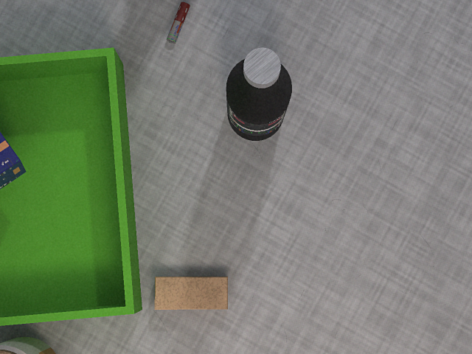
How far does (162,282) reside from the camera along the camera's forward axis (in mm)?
920

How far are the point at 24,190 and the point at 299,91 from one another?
308 mm

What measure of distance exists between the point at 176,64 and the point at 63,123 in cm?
13.5

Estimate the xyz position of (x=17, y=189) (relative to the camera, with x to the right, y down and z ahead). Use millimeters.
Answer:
(-229, 13, 948)

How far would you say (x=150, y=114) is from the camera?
3.144ft

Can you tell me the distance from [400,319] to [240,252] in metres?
0.181

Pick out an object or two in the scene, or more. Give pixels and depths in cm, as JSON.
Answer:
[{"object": "bottle", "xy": [258, 95], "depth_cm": 77.3}, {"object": "battery", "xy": [178, 22], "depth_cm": 95.7}]

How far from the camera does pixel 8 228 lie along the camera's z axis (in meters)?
0.944

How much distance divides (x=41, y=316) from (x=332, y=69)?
392 millimetres

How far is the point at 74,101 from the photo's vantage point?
956 mm

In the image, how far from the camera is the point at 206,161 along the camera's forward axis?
0.954 metres

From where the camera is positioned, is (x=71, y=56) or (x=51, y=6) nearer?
(x=71, y=56)

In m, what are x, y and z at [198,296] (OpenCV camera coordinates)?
(-0.039, 0.121, 0.919)

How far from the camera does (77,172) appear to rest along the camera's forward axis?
3.115ft

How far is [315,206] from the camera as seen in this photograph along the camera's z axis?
0.949 meters

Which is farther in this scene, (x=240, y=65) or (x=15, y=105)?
(x=15, y=105)

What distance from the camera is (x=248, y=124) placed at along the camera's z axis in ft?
2.781
